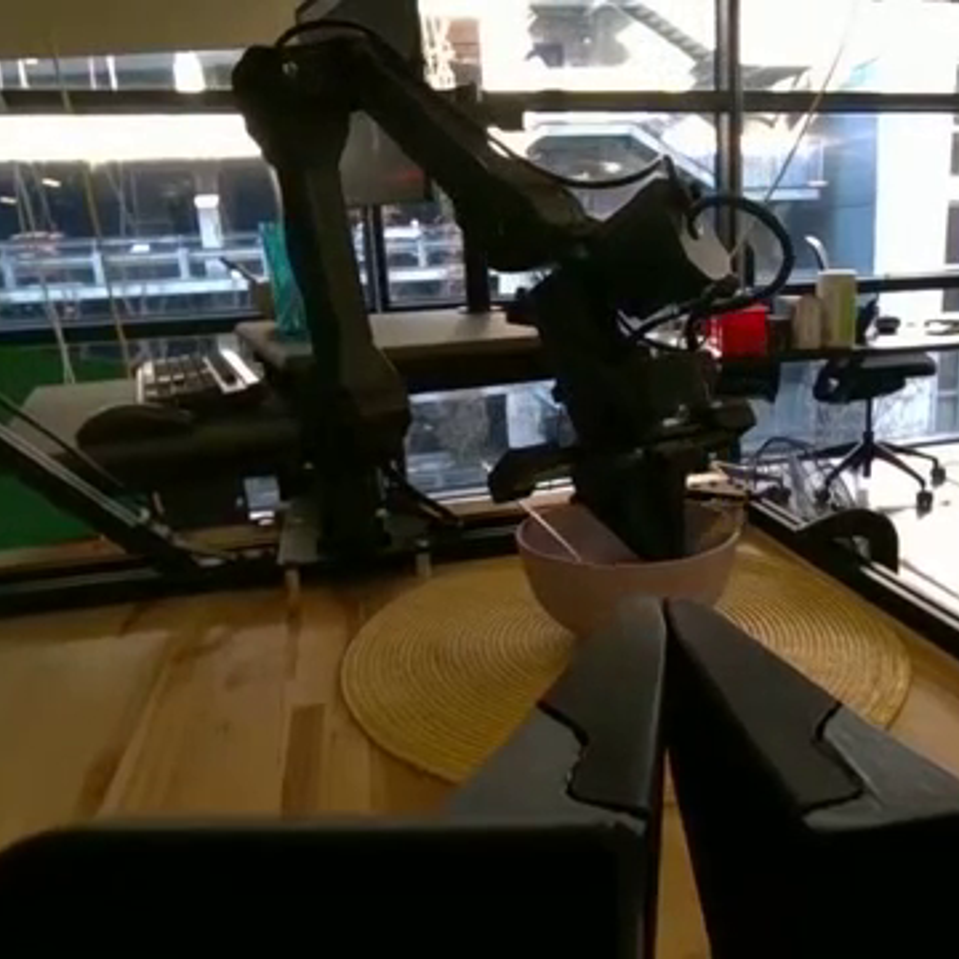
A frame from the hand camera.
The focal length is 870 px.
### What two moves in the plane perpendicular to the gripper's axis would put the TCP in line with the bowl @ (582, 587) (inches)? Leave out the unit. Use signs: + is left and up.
(0.6, -7.4)

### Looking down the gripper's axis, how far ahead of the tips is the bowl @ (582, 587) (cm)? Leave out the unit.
37.2

